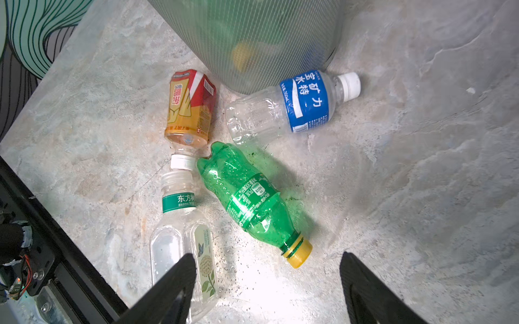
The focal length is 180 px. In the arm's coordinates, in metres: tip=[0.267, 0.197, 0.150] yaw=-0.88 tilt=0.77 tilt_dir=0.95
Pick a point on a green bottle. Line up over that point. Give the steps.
Green bottle: at (253, 201)
Spot straight below the gripper: (288, 237)
Offset right in the image ≈ -0.033 m
Offset up in the image ≈ 0.034 m
Image right, in the arm's axes = (cos(yaw), sin(yaw)) = (cos(-0.88), sin(-0.88)) = (0.637, -0.771)
Image up, in the arm's axes = (-sin(yaw), cos(yaw)) = (0.771, 0.637)
Move = offset right × image right + offset up × image up = -0.033 × (0.637, -0.771) + 0.034 × (0.771, 0.637) = (0.005, 0.047) m
New position = tip + move = (0.267, 0.197) + (0.005, 0.047) = (0.272, 0.244) m
Distance to move = √(0.005² + 0.047²) = 0.047 m
Lined up before moving (within 0.02 m)? 0.047 ≥ 0.02, so no
